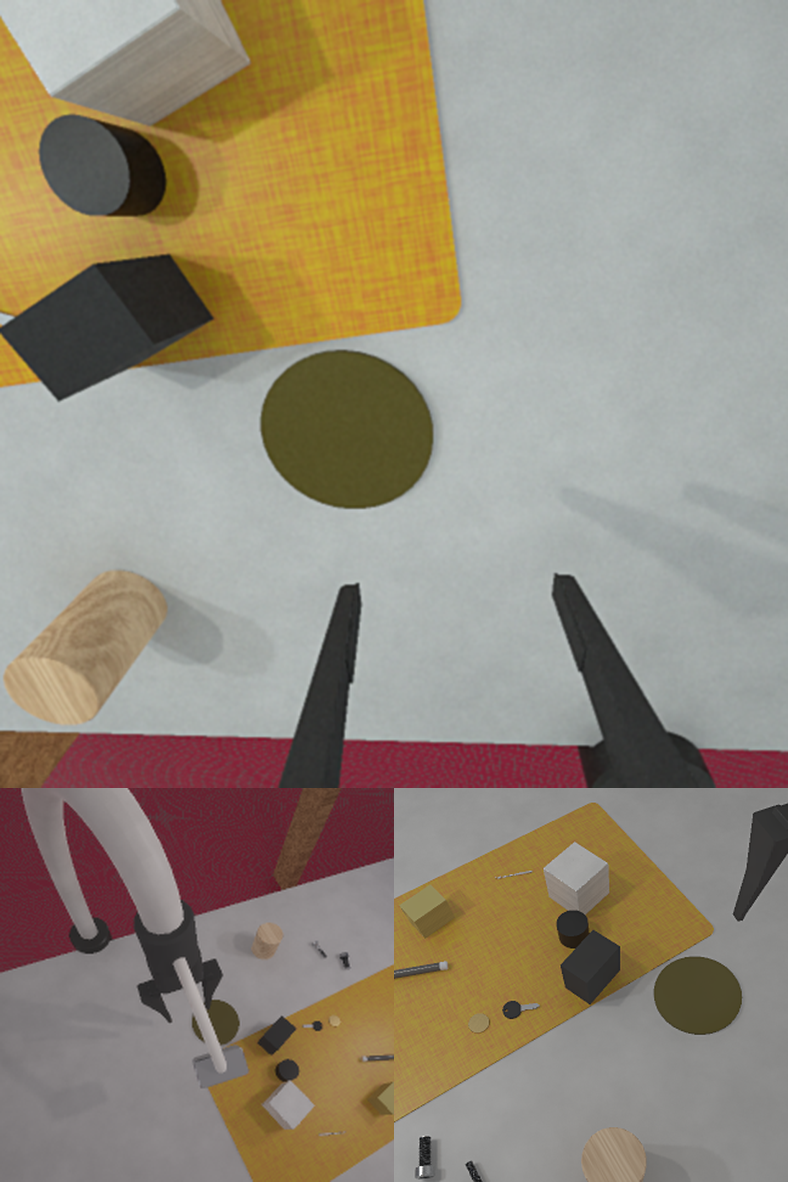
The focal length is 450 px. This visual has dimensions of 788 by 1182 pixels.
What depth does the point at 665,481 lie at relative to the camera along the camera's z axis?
0.823ft

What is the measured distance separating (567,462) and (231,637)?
0.892 feet

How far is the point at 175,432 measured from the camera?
0.278 meters

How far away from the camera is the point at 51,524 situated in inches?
12.45

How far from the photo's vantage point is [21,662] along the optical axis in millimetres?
264

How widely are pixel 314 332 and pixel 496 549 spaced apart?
0.173 meters

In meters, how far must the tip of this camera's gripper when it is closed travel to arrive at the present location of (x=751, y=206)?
0.212

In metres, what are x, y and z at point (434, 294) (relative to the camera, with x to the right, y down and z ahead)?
(0.021, -0.050, 0.227)

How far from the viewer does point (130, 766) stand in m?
2.015

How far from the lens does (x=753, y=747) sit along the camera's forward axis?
1.050 ft

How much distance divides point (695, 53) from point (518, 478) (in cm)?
21.4

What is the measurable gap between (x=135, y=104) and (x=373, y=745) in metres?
2.205

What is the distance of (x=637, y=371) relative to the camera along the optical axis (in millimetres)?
230

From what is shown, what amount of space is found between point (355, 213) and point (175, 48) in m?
0.087

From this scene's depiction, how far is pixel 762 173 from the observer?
0.191m

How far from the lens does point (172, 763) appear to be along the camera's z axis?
6.496 feet

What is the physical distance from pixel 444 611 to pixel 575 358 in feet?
0.630

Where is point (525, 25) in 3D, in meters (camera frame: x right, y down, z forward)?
(0.055, -0.153, 0.184)

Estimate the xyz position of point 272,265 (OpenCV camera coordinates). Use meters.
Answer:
(-0.060, -0.065, 0.232)
